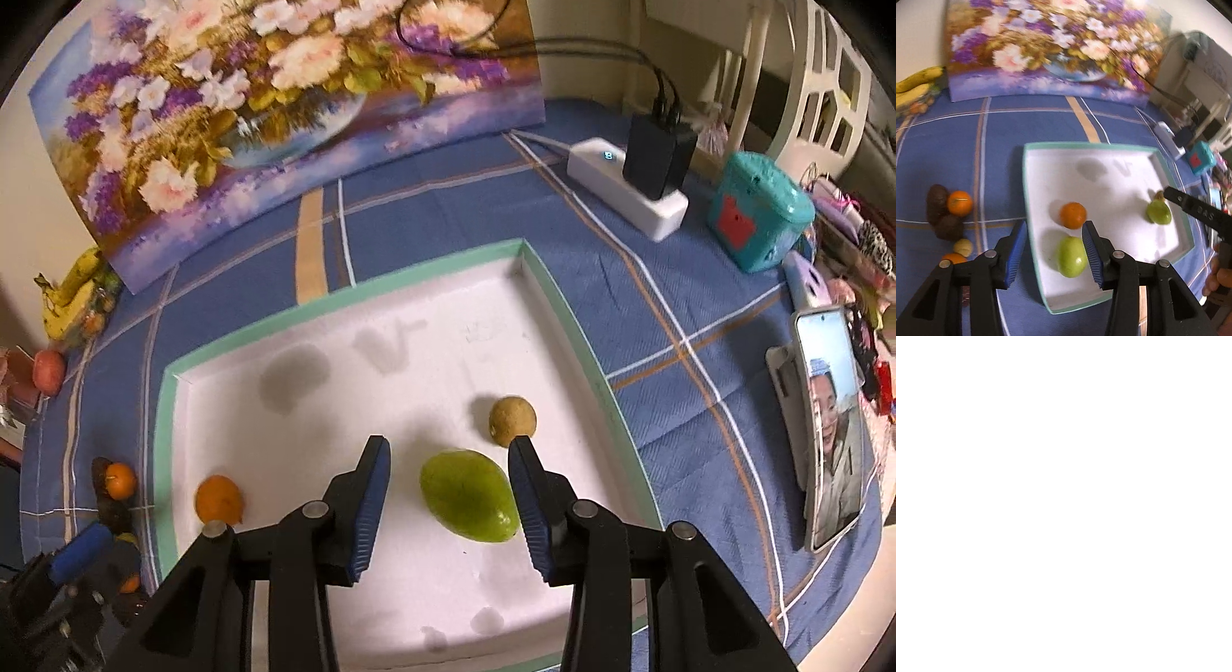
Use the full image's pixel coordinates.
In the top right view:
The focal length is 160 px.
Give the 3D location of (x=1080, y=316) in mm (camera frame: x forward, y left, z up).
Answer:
(138, -26, -191)

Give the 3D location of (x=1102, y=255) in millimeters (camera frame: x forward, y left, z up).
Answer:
(70, -20, -44)

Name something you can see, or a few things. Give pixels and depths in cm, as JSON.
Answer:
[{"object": "tray", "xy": [1104, 146], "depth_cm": 27.7}]

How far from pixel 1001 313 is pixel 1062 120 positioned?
34.7 cm

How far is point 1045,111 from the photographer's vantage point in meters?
0.328

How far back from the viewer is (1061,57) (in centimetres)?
31.1

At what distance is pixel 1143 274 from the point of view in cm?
5.9

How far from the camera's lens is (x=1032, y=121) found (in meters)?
0.299

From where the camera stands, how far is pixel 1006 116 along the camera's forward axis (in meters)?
0.292

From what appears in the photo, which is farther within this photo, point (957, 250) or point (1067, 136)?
point (1067, 136)

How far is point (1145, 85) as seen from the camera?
0.414 meters

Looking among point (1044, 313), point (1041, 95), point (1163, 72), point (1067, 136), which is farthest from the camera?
point (1163, 72)

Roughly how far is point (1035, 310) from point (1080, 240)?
110 millimetres

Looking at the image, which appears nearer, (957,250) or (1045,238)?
(957,250)

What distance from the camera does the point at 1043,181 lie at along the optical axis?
0.769ft

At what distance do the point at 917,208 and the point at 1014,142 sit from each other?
0.198m

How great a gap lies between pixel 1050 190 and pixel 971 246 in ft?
0.442

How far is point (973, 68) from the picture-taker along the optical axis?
262 mm
